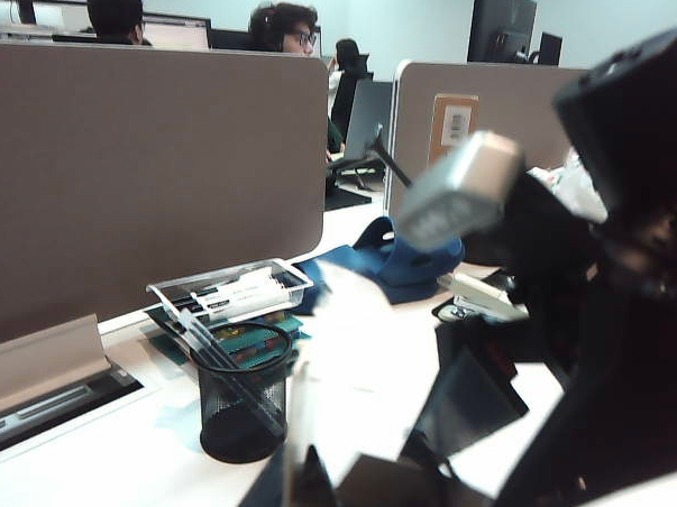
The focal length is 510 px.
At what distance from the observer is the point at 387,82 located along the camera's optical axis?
128.4cm

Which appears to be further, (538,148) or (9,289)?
(538,148)

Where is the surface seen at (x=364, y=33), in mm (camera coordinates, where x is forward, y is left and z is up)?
(5886, -297, 2527)

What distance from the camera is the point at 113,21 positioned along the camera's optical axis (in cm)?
231.1

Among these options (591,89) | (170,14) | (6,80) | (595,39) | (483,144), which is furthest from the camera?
(170,14)

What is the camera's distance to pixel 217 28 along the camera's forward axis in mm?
5163

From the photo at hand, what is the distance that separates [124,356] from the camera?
625mm

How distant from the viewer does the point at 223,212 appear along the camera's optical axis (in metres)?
0.738

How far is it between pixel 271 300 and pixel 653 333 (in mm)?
498

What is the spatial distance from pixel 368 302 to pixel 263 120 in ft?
1.000

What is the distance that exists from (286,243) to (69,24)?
3780mm

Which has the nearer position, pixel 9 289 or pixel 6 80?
pixel 6 80

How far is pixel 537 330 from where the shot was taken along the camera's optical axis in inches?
8.95

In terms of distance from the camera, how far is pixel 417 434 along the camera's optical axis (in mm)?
240

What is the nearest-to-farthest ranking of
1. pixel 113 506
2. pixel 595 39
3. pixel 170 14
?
pixel 113 506 < pixel 595 39 < pixel 170 14

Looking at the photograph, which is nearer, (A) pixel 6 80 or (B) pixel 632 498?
(B) pixel 632 498

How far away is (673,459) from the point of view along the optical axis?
159 millimetres

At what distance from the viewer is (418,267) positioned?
0.767m

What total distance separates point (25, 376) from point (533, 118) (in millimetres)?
1208

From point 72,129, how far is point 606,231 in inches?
21.18

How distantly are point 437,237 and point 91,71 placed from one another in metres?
0.488

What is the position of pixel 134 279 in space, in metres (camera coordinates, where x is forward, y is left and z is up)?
(0.664, 0.264, -0.034)

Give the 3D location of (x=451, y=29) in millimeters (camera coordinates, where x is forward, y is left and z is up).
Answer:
(5066, -1119, 2211)
